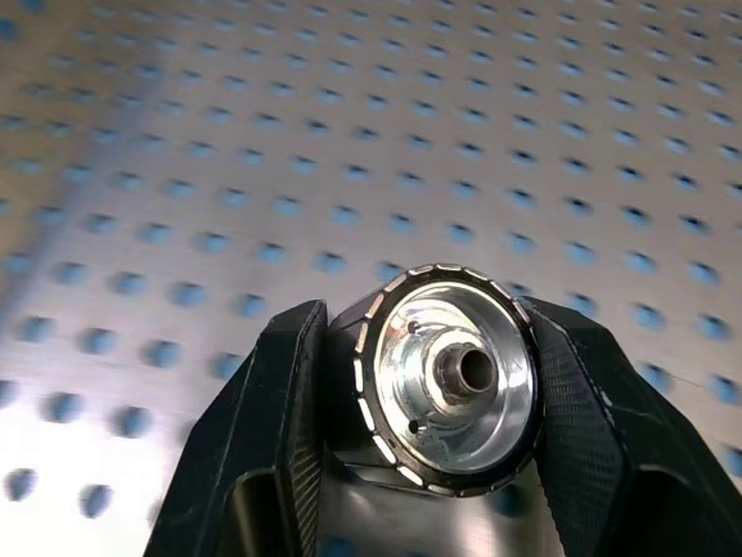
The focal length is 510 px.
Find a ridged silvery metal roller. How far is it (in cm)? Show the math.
Position in the image: (432, 400)
Opposite edges: (430, 265), (430, 490)
Apparent size = 490 - 265 = 225 px
True size ~ 3.8 cm
Distance = focal length * true size / apparent size = 510 * 3.8 / 225 = 8.6 cm
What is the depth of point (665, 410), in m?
0.065
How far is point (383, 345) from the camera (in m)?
0.085
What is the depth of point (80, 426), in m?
0.107
